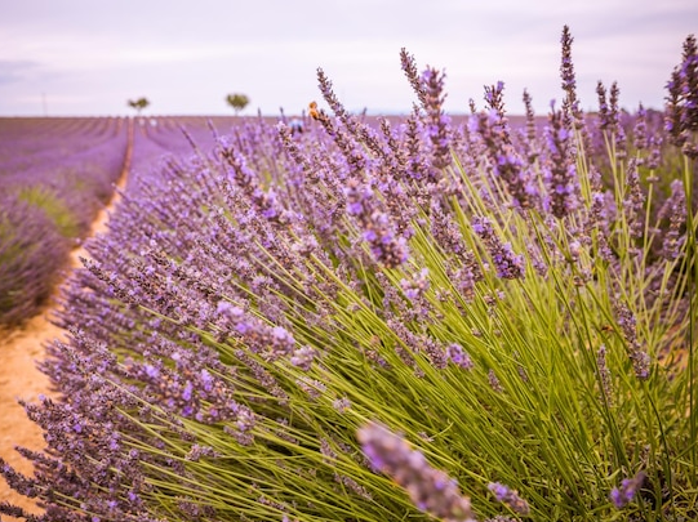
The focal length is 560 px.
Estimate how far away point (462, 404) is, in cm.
41.1
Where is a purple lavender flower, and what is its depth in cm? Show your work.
Pixel: (560, 165)
Edges: (554, 101), (563, 217)
Size in pixels = √((563 - 554)² + (217 - 101)²) = 116 px
Physical size ≈ 6.0 cm
Distance = focal length × physical size / size in pixels = 560 × 6.0 / 116 = 29.0 cm
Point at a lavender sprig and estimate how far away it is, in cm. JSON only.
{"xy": [417, 477], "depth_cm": 17.7}
